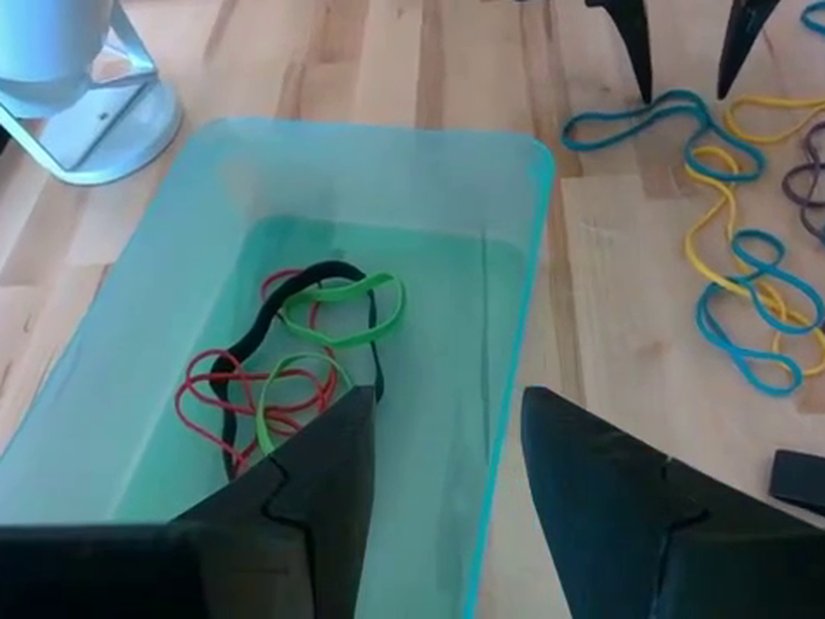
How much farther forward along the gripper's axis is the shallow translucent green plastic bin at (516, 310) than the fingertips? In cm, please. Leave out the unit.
17.0
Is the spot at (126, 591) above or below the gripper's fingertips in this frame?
below
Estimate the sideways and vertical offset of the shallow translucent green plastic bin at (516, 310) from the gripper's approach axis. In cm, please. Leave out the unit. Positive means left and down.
[-4.8, 4.0]
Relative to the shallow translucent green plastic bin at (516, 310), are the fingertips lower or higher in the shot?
lower
